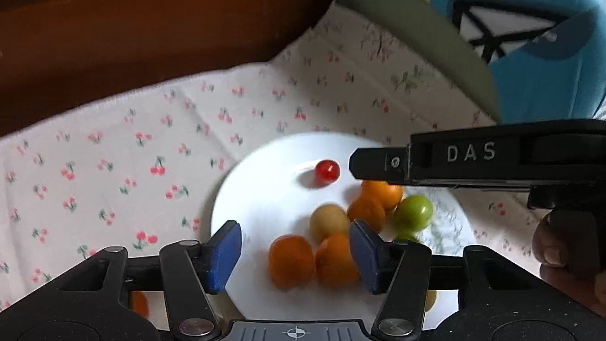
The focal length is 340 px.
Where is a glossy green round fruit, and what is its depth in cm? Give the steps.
Position in the image: (413, 212)
Edge pixels: (412, 195), (414, 231)
Apparent span = √((414 − 412)² + (231 − 195)²) = 36 px
Actual span ≈ 2.7 cm
Distance from the camera = focal length × actual span / apparent span = 340 × 2.7 / 36 = 25.5 cm
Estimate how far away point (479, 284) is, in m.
0.070
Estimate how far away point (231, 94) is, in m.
0.346
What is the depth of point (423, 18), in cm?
30.6
